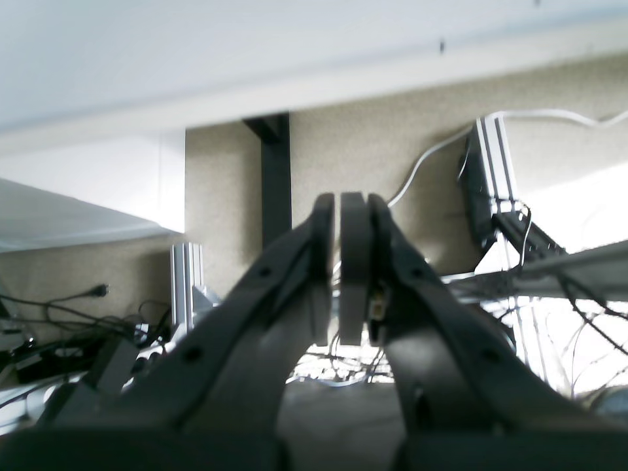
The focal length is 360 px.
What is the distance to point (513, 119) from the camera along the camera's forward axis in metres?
0.828

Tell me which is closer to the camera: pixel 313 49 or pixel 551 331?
pixel 313 49

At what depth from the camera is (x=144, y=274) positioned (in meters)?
1.048

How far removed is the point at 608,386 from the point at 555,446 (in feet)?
3.134

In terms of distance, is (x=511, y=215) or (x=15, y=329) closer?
(x=511, y=215)

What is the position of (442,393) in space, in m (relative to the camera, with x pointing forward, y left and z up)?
(0.066, -0.025, -0.031)

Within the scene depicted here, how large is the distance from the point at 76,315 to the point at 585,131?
1.447 m

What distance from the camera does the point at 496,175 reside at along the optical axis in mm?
768

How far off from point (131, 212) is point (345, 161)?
0.538 meters

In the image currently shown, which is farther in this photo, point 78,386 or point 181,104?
point 78,386

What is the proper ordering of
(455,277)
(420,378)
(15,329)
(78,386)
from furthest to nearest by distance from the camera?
(15,329) → (455,277) → (78,386) → (420,378)

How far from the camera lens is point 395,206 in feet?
2.926

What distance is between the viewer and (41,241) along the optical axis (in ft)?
3.528

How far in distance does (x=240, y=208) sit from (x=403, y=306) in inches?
37.40

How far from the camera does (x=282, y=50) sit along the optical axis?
0.501ft

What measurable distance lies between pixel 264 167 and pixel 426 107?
0.460m

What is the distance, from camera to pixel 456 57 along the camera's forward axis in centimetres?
13.4

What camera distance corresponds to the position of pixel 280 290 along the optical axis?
0.271ft

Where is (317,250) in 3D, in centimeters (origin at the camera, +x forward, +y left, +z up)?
(9.7, -0.1, -0.4)

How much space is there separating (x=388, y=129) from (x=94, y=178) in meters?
0.692

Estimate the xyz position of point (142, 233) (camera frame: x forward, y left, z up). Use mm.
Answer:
(1022, 465, 6)

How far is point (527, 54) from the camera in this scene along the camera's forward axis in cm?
12.9

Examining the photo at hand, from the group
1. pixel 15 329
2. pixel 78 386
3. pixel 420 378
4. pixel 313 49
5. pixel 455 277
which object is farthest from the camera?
pixel 15 329
